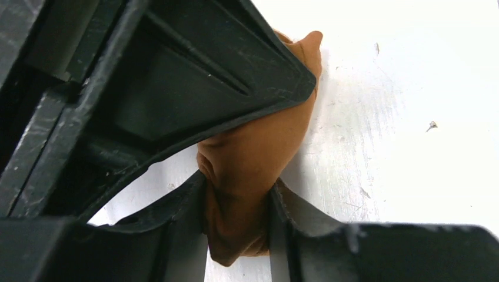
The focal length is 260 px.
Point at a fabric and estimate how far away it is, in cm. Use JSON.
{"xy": [245, 155], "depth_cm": 11.2}
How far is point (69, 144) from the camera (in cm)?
6.1
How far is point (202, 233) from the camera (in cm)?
11.3
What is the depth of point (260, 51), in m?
0.10
